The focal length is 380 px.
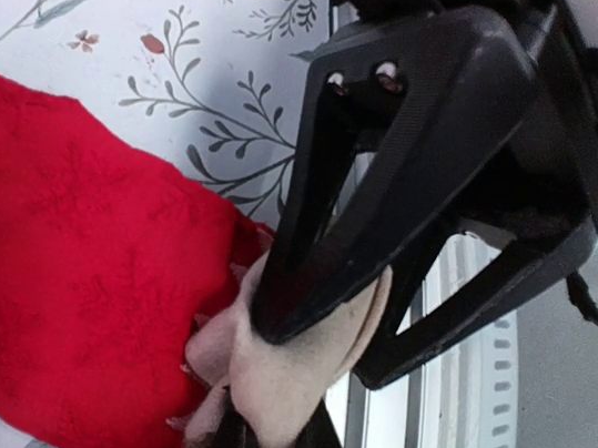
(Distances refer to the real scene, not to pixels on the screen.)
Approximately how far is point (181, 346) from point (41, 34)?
0.114m

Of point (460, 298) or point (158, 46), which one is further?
point (158, 46)

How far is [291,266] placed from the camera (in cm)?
8.6

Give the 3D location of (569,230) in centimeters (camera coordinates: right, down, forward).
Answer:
(6.8, 0.2, 7.9)

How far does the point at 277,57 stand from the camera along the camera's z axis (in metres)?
0.150

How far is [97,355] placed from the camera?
0.075 meters

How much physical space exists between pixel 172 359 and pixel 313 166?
2.32 inches

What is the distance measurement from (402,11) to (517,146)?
4.3 centimetres

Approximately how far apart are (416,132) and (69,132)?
8.3cm

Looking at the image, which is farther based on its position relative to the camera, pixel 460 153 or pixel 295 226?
pixel 295 226

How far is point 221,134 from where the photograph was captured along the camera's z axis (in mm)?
124

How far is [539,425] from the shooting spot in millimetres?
174

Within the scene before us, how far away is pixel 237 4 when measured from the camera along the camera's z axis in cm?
14.9

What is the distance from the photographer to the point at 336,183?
97mm

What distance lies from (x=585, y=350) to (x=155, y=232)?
0.317m

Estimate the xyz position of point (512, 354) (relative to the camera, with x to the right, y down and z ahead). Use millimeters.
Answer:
(114, 69, 173)

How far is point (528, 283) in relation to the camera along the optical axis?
85 mm

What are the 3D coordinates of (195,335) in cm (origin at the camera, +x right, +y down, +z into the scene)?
(-2.5, 2.8, 8.8)

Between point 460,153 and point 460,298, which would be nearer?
point 460,153

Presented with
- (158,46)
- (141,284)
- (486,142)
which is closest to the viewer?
(486,142)

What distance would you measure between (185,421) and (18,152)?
8.0cm

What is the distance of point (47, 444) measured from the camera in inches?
2.73

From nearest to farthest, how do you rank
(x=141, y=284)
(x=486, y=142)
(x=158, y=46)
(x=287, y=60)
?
(x=486, y=142), (x=141, y=284), (x=158, y=46), (x=287, y=60)
